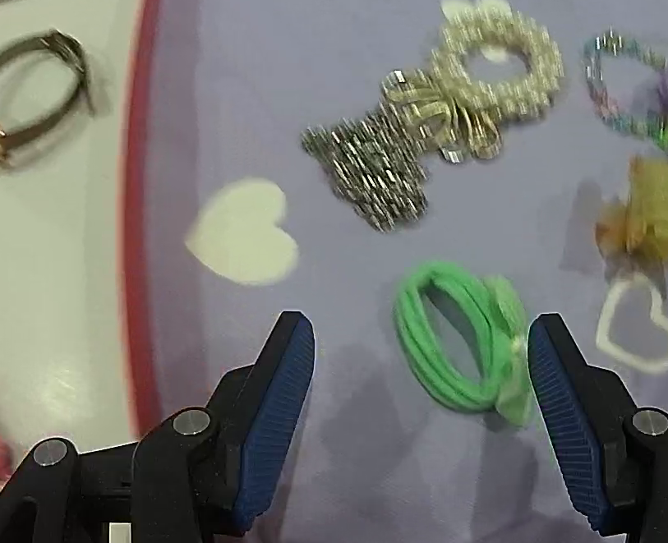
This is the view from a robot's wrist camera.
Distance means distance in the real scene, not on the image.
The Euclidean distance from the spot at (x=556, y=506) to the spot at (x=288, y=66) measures 188 mm.
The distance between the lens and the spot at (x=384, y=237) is 170 mm.
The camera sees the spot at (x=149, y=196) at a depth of 171 mm.
